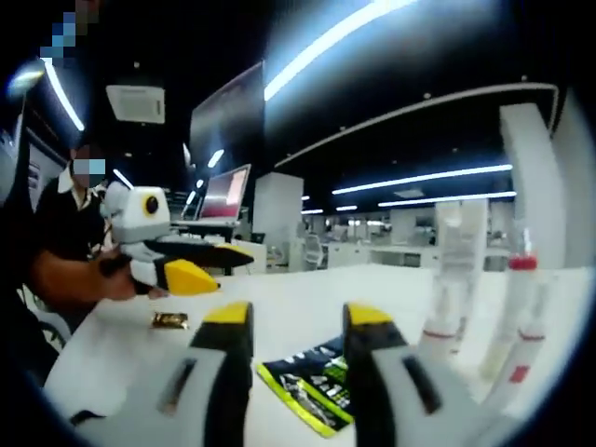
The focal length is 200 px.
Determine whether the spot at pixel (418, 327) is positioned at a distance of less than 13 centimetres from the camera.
no
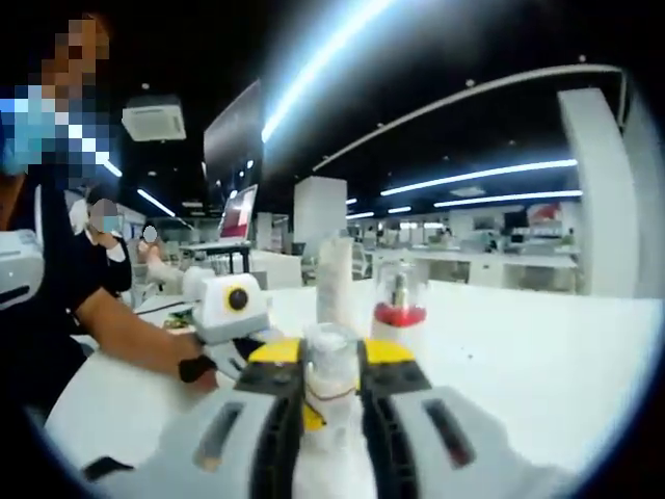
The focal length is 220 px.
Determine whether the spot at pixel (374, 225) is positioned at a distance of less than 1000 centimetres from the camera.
yes
